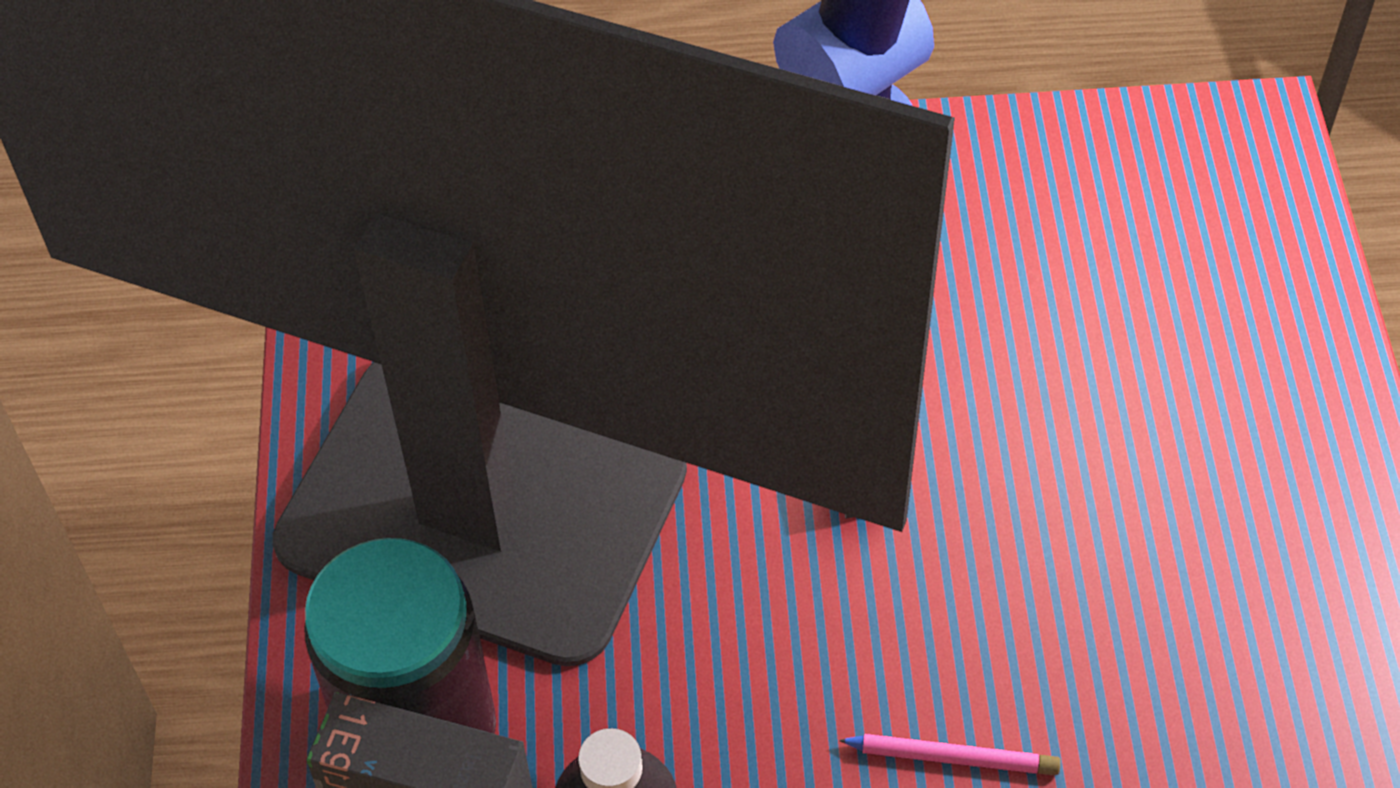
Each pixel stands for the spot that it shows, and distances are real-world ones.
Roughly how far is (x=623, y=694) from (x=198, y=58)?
44.3 centimetres

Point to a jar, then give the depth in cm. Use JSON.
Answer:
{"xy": [399, 633], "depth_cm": 112.9}

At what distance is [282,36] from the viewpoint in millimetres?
1032

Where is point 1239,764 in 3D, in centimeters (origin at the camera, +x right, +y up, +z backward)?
(30.6, -21.0, -124.2)

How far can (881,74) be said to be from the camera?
4.572 feet

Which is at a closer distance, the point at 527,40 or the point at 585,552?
the point at 527,40

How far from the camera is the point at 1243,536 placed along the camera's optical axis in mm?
1327

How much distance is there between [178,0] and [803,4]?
183.1 centimetres

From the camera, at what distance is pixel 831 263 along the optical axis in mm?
1011

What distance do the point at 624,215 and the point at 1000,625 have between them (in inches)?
15.69

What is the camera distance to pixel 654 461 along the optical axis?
4.437 ft

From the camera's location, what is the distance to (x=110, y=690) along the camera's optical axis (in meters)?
2.070

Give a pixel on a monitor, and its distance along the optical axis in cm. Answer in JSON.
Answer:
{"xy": [507, 264], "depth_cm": 111.4}

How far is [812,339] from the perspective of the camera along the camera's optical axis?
41.96 inches

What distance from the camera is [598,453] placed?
4.450 ft

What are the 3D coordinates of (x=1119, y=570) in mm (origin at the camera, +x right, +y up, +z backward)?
(252, -106, -1315)

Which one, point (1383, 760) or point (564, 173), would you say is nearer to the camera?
point (564, 173)

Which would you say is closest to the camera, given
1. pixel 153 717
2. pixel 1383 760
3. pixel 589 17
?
pixel 589 17

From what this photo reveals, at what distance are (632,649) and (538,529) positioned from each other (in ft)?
0.317
